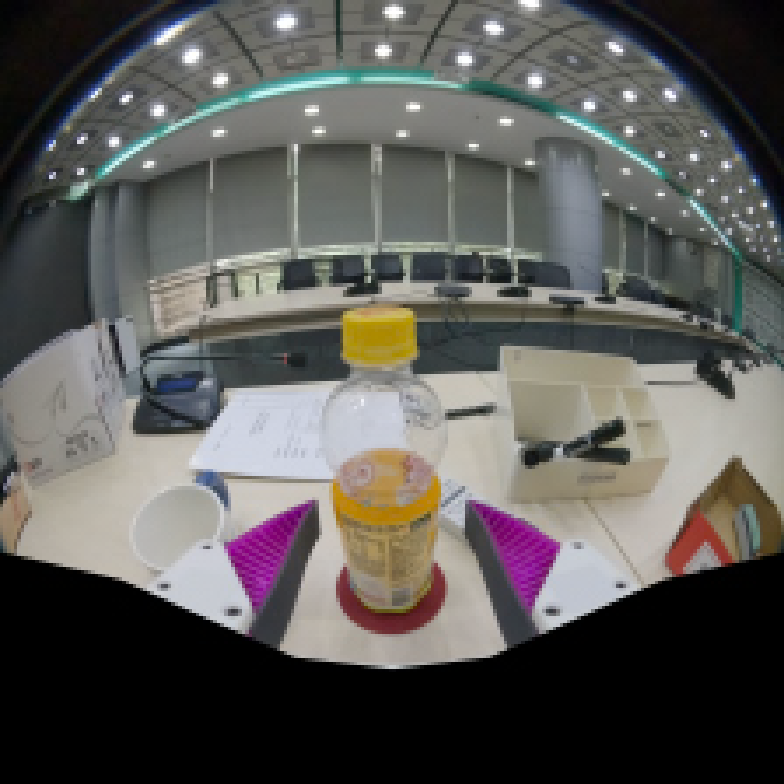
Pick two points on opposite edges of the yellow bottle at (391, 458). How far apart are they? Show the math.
Actual size ≈ 5.0 cm
Endpoints: (327, 458), (439, 458)
Size in pixels = 439 - 327 = 112 px
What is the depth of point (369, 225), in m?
4.53
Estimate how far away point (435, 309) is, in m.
1.56
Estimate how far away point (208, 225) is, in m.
3.68
